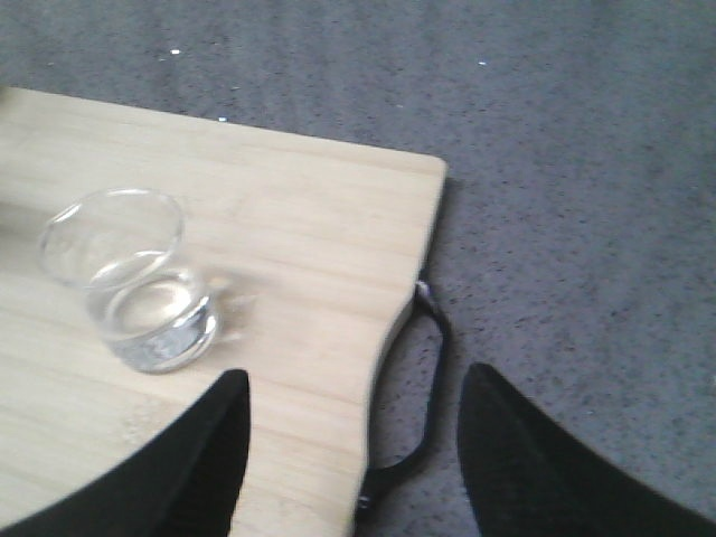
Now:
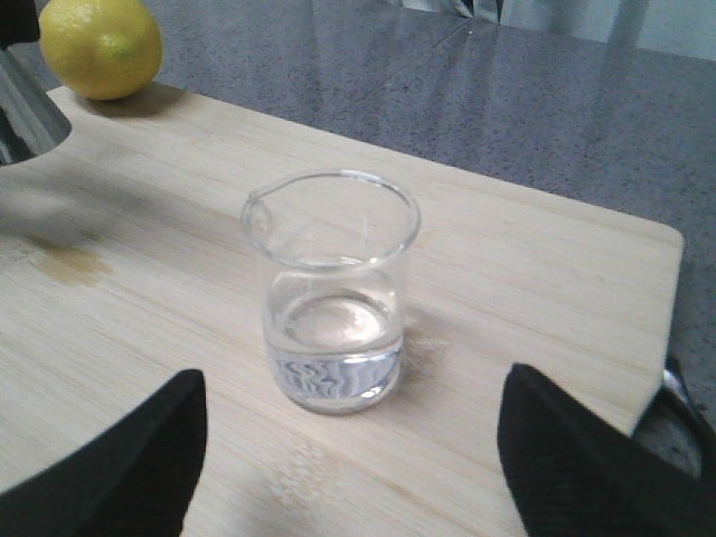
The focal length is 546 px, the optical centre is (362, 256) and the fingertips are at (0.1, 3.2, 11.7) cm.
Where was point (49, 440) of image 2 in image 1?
out of view
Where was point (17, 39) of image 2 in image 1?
out of view
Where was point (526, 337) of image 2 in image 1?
[316, 278]
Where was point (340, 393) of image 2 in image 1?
[168, 355]
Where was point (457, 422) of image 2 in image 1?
[262, 357]
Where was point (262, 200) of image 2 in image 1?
[55, 226]
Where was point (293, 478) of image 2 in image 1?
[138, 424]
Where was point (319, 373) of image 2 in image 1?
[149, 346]
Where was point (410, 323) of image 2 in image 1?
[225, 286]
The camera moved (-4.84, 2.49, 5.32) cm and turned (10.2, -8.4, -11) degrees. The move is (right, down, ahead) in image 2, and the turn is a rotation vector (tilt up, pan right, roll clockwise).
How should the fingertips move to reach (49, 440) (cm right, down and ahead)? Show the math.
Match in image 1: out of view, so can't triangulate
Estimated depth ≈ 15.6 cm
Right of the camera ≈ -8.8 cm
Down from the camera ≈ 5.2 cm
From the fingertips = (right, down, depth) - fingertips = (-8.8, 5.2, 15.6) - (0.1, 3.2, 11.7) = (-8.9, 2.0, 3.9) cm
Between the fingers? no
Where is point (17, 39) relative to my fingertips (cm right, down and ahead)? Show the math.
Match in image 1: out of view, so can't triangulate
Estimated depth ≈ 19.3 cm
Right of the camera = (x - centre x) · depth / focal length = (17 - 362) · 19.3 / 546 = -12.2 cm
Down from the camera = (y - centre y) · depth / focal length = (39 - 256) · 19.3 / 546 = -7.7 cm
From the fingertips = (right, down, depth) - fingertips = (-12.2, -7.7, 19.3) - (0.1, 3.2, 11.7) = (-12.3, -10.9, 7.6) cm
Between the fingers? no
